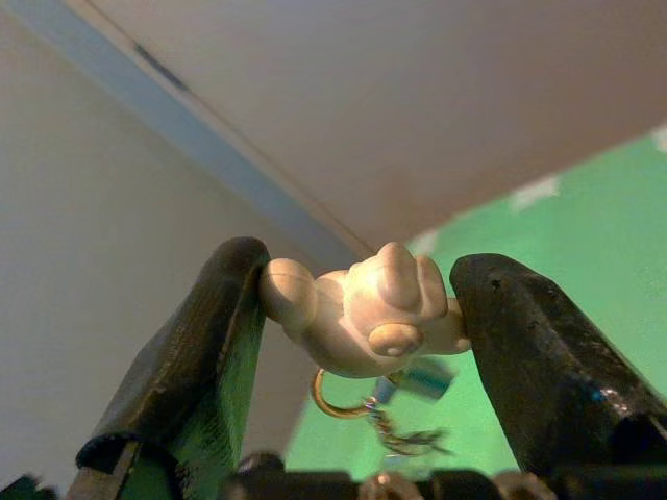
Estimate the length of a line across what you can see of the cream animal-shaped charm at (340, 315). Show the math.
True size ≈ 4.1 cm
Endpoints: (279, 324), (455, 300)
Size in pixels = √((455 − 279)² + (324 − 300)²) = 178 px
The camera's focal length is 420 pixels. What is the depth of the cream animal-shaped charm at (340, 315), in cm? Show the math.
Distance from the camera = focal length × true size ÷ size in pixels = 420 × 4.1 ÷ 178 = 9.7 cm
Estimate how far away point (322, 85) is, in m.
0.805
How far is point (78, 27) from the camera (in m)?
0.831
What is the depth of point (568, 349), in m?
0.061
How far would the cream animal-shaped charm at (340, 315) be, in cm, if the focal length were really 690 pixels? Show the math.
Distance from the camera = focal length × true size ÷ size in pixels = 690 × 4.1 ÷ 178 = 15.9 cm
